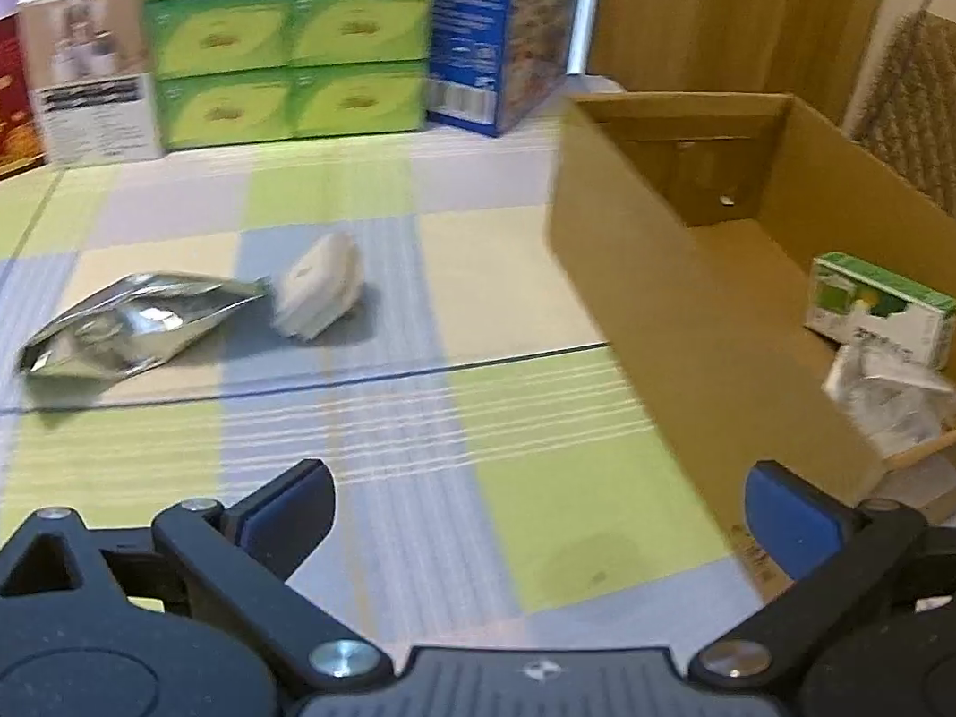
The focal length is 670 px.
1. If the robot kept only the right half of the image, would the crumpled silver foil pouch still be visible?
no
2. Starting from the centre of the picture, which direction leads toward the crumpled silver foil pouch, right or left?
left
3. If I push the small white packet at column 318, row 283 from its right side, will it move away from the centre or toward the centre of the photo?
away from the centre
